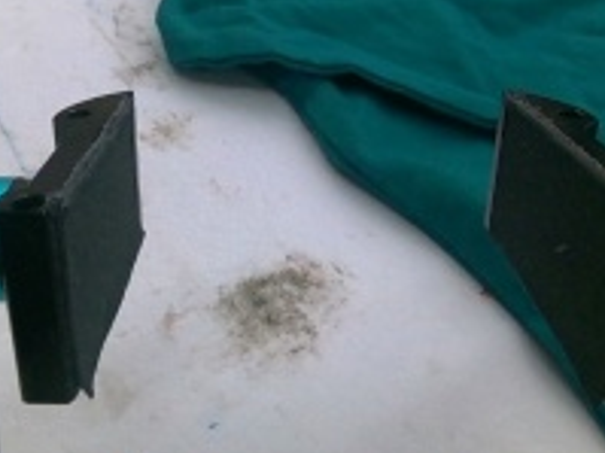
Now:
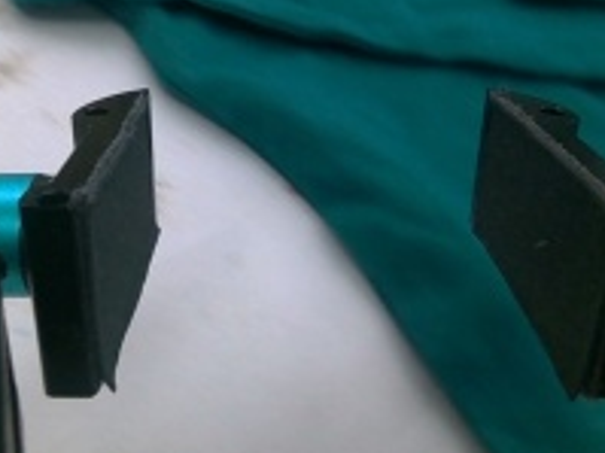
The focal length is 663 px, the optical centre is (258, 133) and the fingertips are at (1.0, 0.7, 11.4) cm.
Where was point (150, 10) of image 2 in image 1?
[321, 85]
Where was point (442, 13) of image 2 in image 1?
out of view
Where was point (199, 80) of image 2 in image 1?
[381, 165]
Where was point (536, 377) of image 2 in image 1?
out of view
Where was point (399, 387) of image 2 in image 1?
out of view
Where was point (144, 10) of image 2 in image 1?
[315, 84]
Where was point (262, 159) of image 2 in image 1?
[456, 261]
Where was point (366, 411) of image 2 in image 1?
out of view
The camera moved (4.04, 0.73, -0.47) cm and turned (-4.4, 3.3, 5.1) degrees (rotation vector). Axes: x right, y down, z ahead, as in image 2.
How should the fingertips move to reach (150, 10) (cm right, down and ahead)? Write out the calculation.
In image 1: (321, 85)
Lens distortion: small
With the camera's turn undone = (321, 85) rotated by (4.4, -3.3, -5.1) degrees = (276, 30)
Shift in x = 276 - 150 = 126 px
Pixels from centre = 276 - 258 = 18 px
Depth = (focal length * move right - pixels from centre * move ahead) / shift = (663 * 4.04 - 18 * (-0.47)) / 126 = (2678.52 - (-8.46)) / 126 = 2686.98 / 126 = 21.3 cm
Right of the camera = (x - centre x) * depth / focal length = (150 - 258) * 21.3 / 663 = -3.5 cm
Down from the camera = (y - centre y) * depth / focal length = (10 - 133) * 21.3 / 663 = -4.0 cm
From the fingertips = (right, down, depth) - fingertips = (-3.5, -4.0, 21.3) - (1.0, 0.7, 11.4) = (-4.5, -4.7, 9.9) cm
Between the fingers? no
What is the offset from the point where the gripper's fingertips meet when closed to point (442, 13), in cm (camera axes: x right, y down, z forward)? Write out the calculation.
In image 1: out of view, so can't triangulate
Depth by eye ≈ 20.7 cm
Right of the camera = (x - centre x) * depth / focal length = (442 - 258) * 20.7 / 663 = 5.7 cm
Down from the camera = (y - centre y) * depth / focal length = (13 - 133) * 20.7 / 663 = -3.7 cm
From the fingertips = (right, down, depth) - fingertips = (5.7, -3.7, 20.7) - (1.0, 0.7, 11.4) = (4.7, -4.4, 9.3) cm
Between the fingers? no
